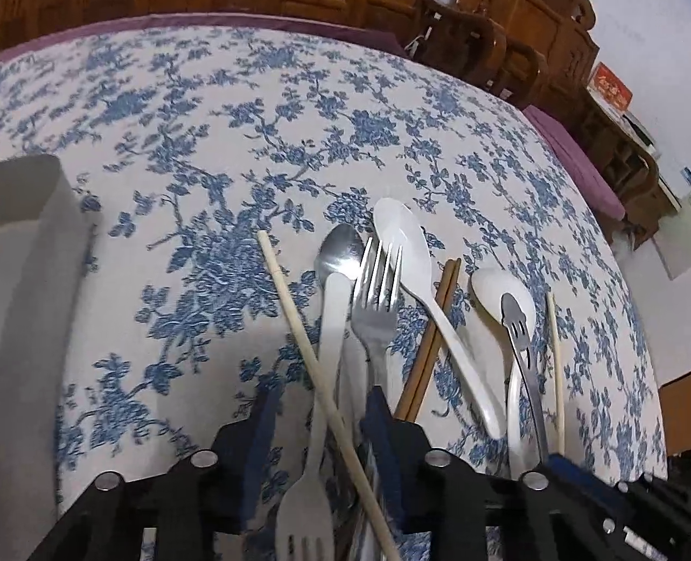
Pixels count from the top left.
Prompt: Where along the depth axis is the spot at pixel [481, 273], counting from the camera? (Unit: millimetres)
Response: Approx. 214 mm.

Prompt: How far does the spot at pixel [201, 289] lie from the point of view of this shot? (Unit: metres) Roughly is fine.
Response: Approx. 0.16 m.

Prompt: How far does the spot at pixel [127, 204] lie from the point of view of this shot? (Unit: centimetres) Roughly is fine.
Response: Approx. 17 cm.

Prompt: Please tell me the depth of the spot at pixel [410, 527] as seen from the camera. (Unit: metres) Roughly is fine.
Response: Approx. 0.06 m.

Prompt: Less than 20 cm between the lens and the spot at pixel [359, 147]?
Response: No.

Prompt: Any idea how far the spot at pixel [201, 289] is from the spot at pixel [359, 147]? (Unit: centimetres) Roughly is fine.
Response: Approx. 18 cm.

